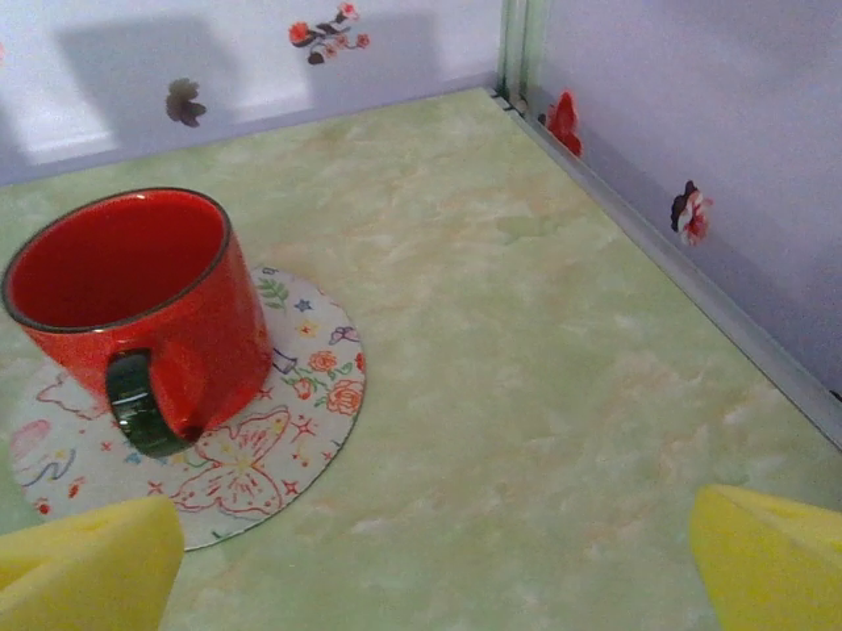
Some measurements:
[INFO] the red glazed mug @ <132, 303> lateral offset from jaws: Left: 6 inches.
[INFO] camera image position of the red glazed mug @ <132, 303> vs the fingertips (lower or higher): Higher.
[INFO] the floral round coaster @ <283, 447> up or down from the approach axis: Down.
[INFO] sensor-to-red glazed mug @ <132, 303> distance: 10 inches.
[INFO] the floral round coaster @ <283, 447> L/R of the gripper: Left.
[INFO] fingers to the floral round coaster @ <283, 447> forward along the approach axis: 5 inches.
